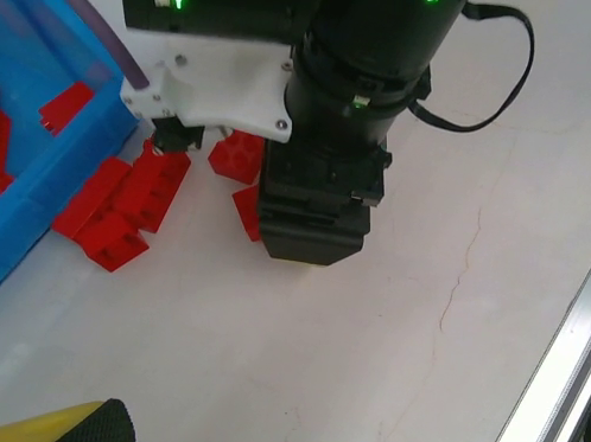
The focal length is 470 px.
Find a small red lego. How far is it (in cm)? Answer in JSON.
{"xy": [57, 111], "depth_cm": 33.6}
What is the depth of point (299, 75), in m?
0.203
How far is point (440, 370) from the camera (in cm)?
29.6
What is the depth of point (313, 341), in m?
0.304
